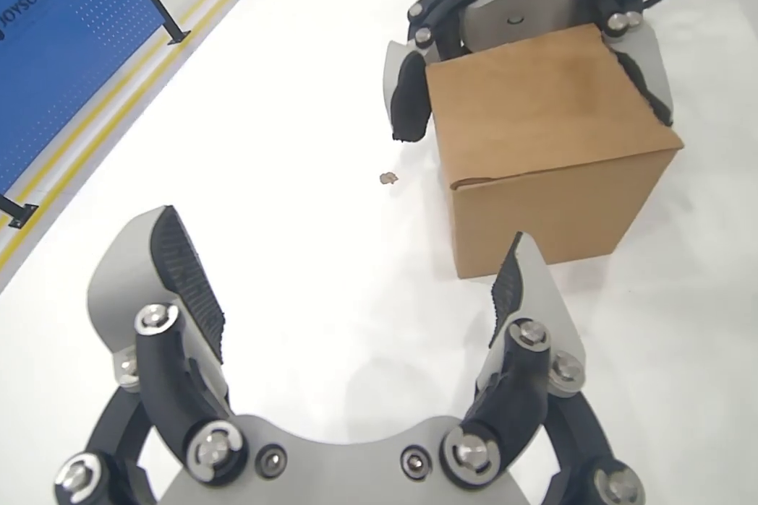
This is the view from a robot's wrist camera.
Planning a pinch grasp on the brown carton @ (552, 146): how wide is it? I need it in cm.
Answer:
Probably around 8.0 cm.
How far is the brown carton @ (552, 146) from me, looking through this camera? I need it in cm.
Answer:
Depth: 12.4 cm.
